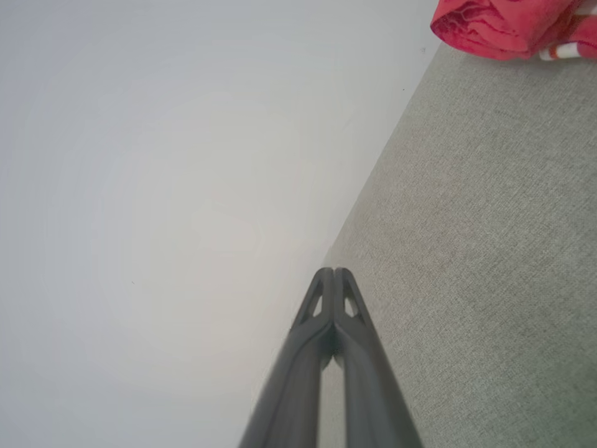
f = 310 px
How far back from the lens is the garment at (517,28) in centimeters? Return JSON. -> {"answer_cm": 13.4}
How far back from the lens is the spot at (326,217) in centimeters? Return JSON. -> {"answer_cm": 64.4}
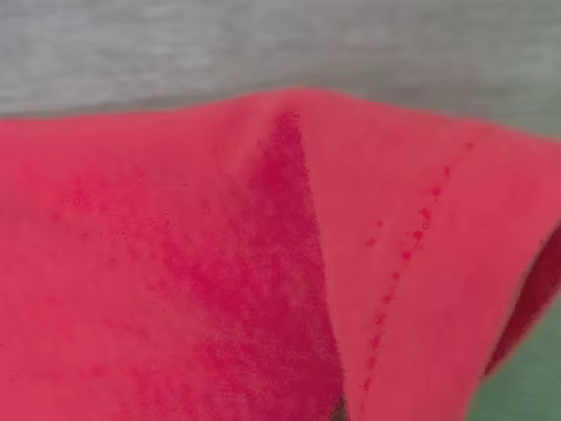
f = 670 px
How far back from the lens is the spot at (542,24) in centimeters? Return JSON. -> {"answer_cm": 9.8}
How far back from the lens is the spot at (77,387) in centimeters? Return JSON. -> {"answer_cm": 12.4}
